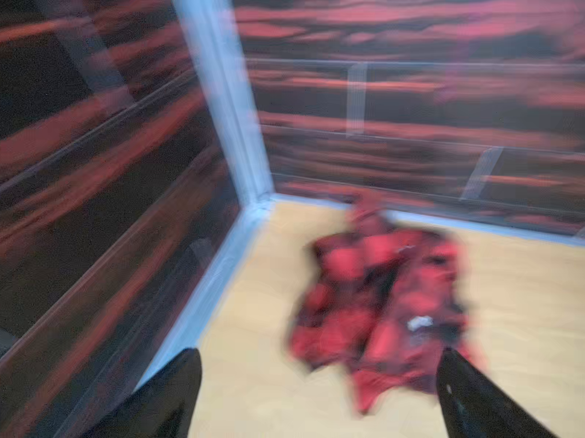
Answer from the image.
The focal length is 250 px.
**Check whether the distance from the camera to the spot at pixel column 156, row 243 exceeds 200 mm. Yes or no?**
Yes.

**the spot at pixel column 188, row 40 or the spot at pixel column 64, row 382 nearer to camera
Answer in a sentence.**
The nearer one is the spot at pixel column 64, row 382.

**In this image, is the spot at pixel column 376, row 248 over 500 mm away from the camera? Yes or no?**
No.

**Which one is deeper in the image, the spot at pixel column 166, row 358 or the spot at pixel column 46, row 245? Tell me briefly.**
The spot at pixel column 166, row 358, by depth.

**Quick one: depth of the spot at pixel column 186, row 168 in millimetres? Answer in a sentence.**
I'd estimate 401 mm.

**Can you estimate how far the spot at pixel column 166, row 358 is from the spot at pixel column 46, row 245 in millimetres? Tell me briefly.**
roughly 221 mm

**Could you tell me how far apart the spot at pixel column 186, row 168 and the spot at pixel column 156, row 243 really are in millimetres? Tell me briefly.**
Just about 115 mm.

